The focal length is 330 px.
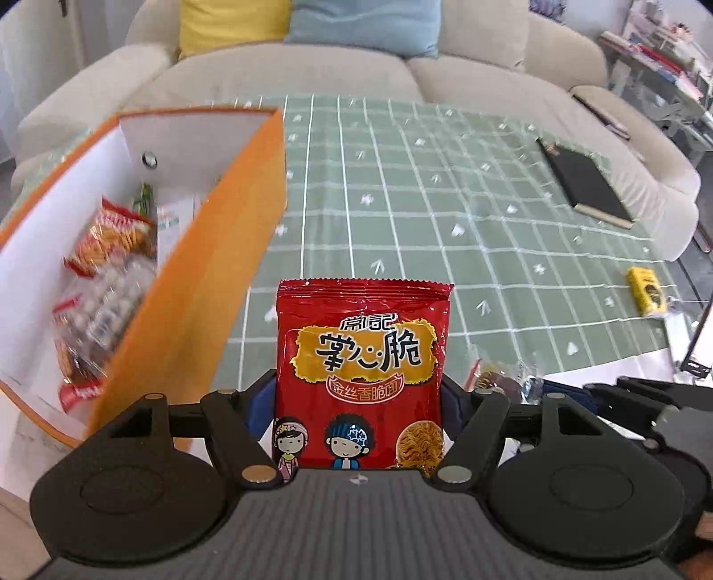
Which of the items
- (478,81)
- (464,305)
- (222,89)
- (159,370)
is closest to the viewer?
(159,370)

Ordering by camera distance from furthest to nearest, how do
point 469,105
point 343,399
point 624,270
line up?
point 469,105 → point 624,270 → point 343,399

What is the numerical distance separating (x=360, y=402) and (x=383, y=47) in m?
0.96

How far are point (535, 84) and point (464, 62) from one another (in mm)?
243

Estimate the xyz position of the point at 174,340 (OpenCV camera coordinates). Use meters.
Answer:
(-0.103, 0.023, 0.165)

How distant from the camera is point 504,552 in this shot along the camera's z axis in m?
0.04

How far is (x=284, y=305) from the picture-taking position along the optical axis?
0.479 ft

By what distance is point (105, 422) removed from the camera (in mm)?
109

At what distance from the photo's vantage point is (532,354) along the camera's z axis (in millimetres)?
274

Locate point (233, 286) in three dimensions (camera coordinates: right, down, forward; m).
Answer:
(-0.097, -0.009, 0.246)

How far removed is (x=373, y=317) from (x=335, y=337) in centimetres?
1.8

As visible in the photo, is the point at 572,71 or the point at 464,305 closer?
the point at 464,305

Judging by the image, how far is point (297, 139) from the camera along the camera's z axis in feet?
1.44

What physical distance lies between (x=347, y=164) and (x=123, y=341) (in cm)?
35.4

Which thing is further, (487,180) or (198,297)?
(487,180)

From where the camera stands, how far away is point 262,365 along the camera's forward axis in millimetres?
248

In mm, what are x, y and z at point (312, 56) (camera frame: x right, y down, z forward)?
(-112, -597, 660)

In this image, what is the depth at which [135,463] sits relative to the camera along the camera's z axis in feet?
0.18

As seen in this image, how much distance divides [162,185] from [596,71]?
160.9 centimetres

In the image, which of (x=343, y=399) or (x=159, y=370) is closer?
(x=343, y=399)

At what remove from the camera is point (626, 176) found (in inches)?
23.97

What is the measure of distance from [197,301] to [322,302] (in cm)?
9.4

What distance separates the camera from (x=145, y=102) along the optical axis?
1.700 ft
